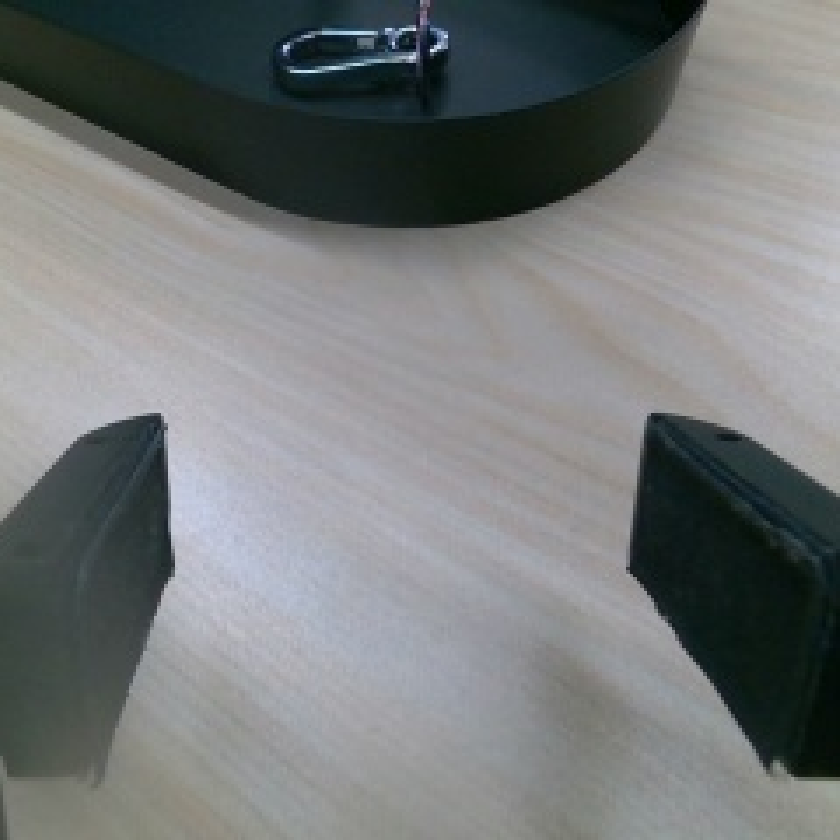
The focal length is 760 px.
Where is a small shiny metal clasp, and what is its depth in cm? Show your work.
Location: (327, 61)
Edge pixels: (274, 63), (445, 57)
Size in pixels = sqrt((445 - 274)^2 + (63 - 57)^2) = 171 px
Actual size: about 4.7 cm
Depth = focal length * actual size / size in pixels = 760 * 4.7 / 171 = 20.9 cm
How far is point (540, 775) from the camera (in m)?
0.116
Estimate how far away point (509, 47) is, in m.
0.215
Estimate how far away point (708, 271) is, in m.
0.170
